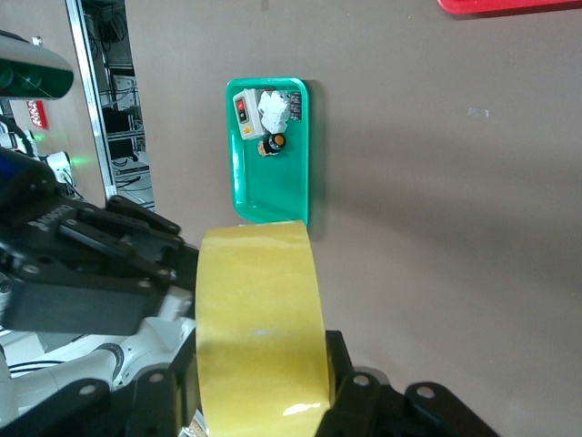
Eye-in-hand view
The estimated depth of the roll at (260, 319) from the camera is 16.2 centimeters.
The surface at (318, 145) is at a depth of 70.2 centimeters.
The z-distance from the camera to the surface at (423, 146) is 54.9 centimeters.
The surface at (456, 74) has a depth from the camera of 48.6 centimeters.
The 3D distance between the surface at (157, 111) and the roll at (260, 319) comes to 117.1 centimeters.
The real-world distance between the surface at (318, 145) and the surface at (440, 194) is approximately 25.9 centimeters.
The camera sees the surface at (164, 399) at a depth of 10.6 centimeters.
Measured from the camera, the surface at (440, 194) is 55.0 centimeters away.
